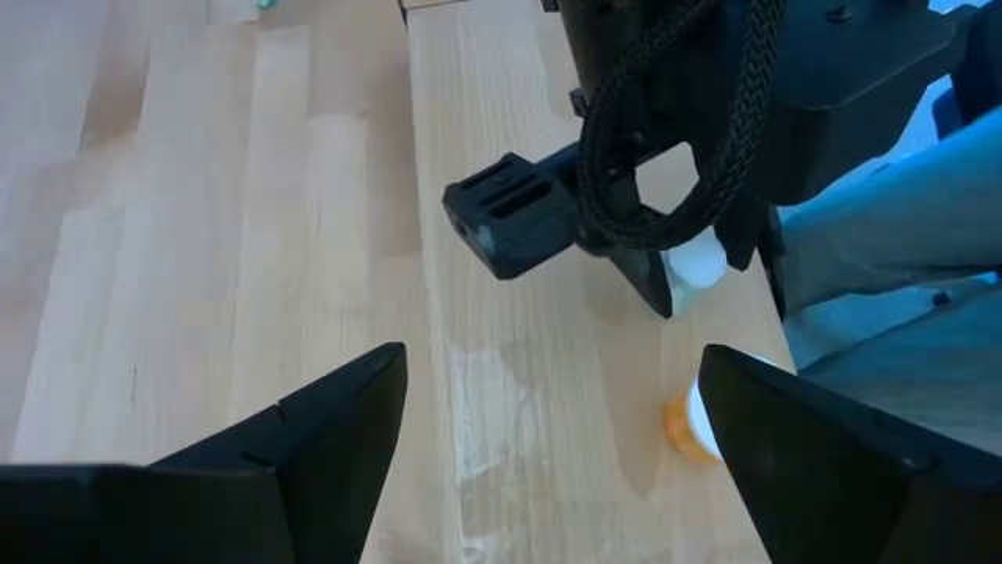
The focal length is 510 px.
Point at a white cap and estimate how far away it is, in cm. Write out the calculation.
Location: (697, 259)
Endpoints: (677, 275), (724, 249)
Size in the image = sqrt((724 - 677)^2 + (275 - 249)^2) = 54 px
Real size ≈ 2.5 cm
Distance from the camera = focal length * real size / size in the image = 510 * 2.5 / 54 = 23.6 cm
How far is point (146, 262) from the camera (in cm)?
36.8
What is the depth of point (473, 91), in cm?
34.9
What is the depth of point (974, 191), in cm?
55.2
